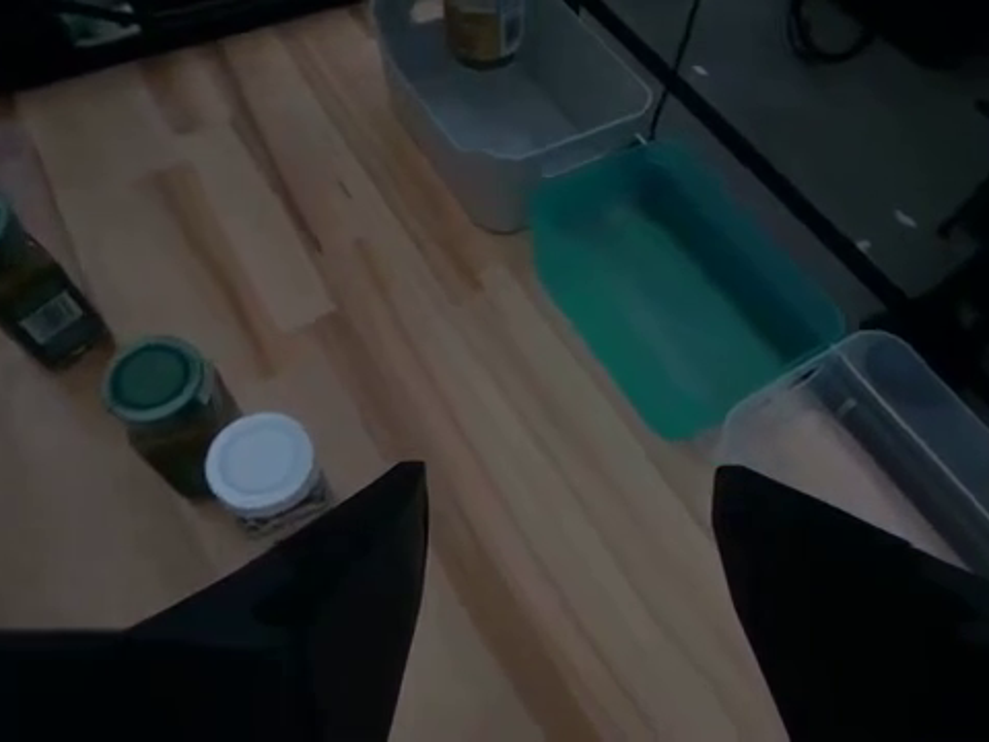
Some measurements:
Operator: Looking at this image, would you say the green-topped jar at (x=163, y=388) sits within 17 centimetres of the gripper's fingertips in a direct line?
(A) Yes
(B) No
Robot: B
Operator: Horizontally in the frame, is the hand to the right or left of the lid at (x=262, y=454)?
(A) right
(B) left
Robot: A
